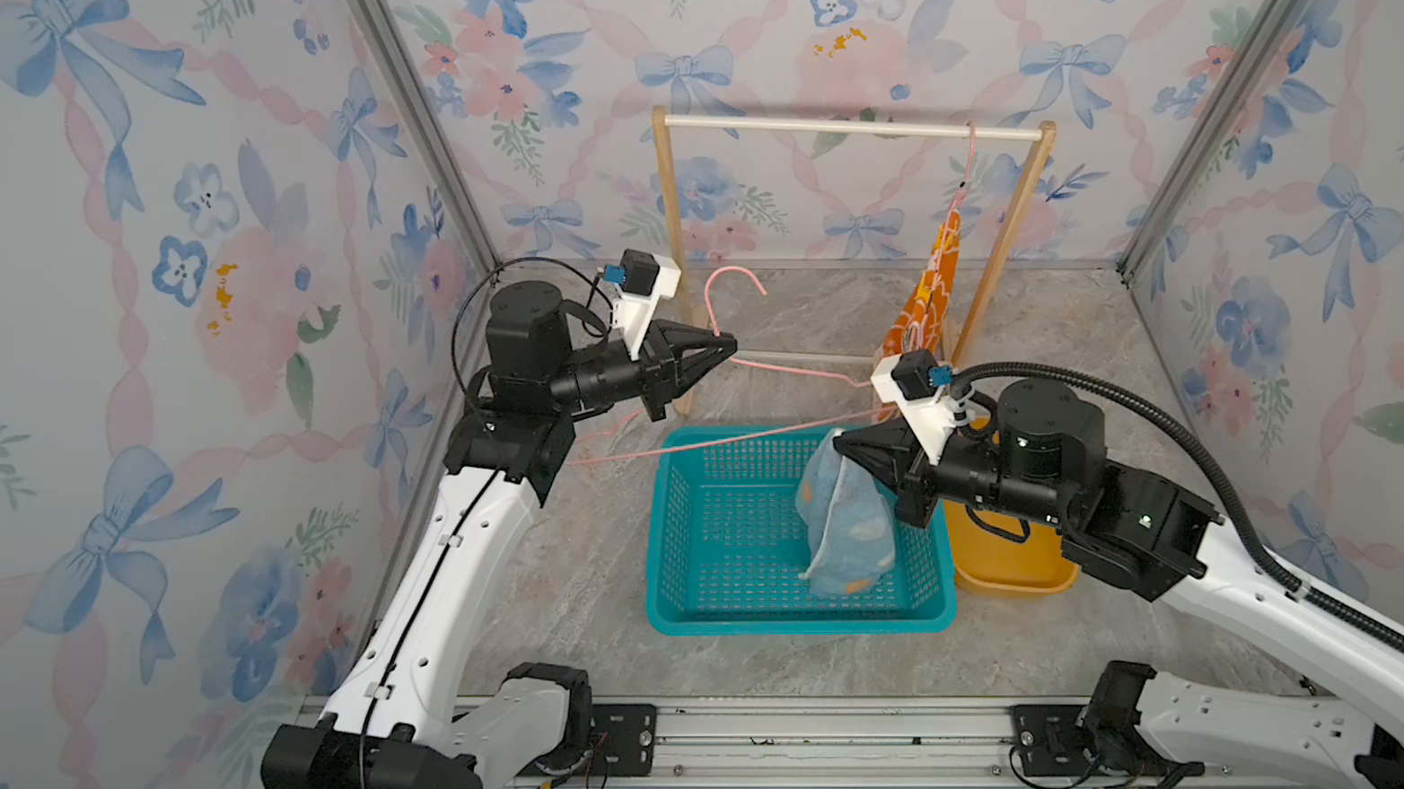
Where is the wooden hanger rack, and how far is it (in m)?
(668, 156), 0.780 m
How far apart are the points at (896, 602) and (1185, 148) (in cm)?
83.8
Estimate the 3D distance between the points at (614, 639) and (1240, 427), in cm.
93.4
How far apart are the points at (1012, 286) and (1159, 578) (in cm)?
80.3
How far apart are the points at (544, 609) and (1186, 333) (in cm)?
107.2
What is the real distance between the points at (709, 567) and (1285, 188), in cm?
93.3
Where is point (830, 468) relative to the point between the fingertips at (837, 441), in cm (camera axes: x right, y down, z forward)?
-0.4, 3.0, 2.3
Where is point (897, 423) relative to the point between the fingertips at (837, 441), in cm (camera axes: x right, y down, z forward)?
5.0, -2.2, -3.8
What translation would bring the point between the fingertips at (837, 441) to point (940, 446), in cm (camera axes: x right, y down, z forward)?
8.0, -0.7, -6.9
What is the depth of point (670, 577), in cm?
81.2
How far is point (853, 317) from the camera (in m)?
1.16
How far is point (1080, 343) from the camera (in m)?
1.13
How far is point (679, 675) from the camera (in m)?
0.81
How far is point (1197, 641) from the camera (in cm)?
83.2
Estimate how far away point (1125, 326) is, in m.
1.15
